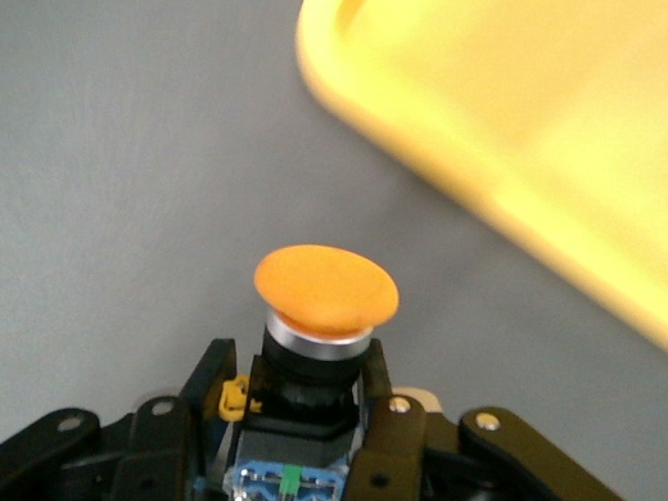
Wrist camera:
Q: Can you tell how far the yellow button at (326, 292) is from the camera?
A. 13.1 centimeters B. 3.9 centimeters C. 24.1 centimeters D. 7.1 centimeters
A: A. 13.1 centimeters
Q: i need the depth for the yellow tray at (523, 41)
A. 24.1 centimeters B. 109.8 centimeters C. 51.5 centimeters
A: A. 24.1 centimeters
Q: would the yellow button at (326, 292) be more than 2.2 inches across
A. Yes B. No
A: B. No
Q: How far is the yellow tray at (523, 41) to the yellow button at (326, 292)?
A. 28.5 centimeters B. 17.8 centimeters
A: B. 17.8 centimeters
